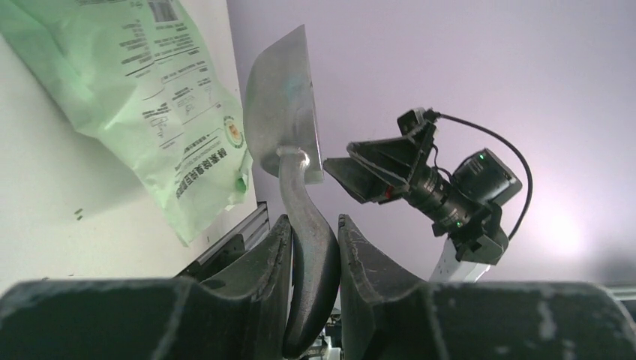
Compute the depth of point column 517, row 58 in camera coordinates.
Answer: 70.7 centimeters
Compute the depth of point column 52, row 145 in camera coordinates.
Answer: 27.3 centimeters
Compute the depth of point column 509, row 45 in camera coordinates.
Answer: 70.3 centimeters
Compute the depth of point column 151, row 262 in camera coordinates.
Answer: 38.5 centimeters
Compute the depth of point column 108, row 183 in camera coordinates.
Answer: 33.1 centimeters
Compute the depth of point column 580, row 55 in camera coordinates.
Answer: 68.6 centimeters
